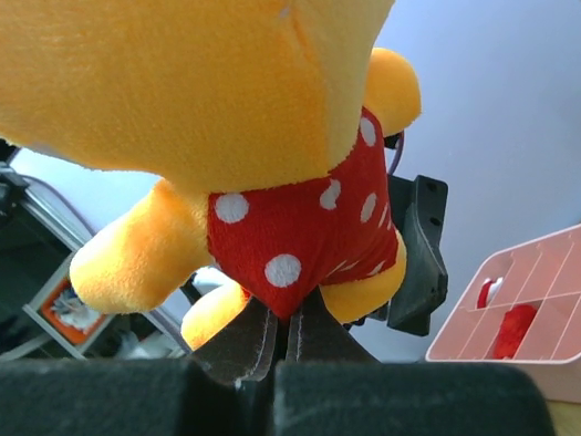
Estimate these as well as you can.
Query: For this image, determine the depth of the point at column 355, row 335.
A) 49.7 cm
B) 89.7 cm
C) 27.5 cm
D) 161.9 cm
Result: B) 89.7 cm
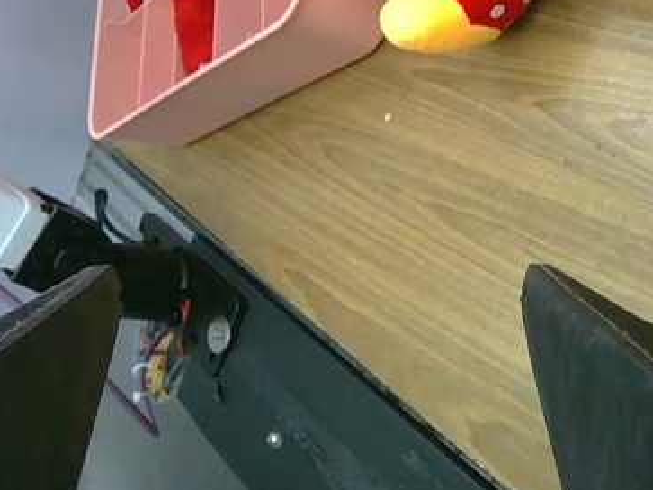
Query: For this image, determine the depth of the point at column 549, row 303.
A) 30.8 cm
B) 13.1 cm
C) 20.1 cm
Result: B) 13.1 cm
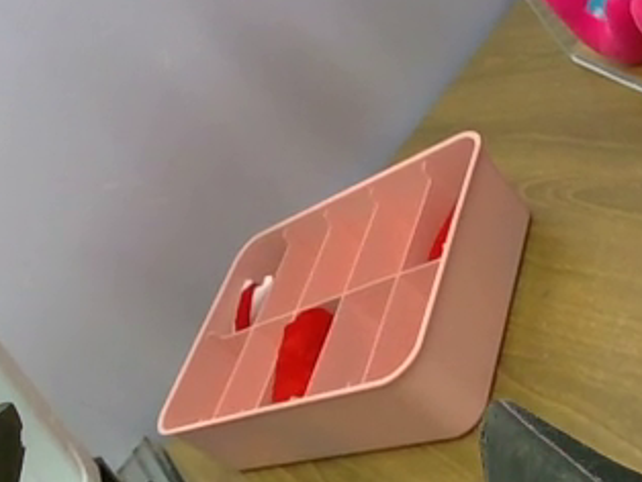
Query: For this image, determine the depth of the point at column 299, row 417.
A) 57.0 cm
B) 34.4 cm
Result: A) 57.0 cm
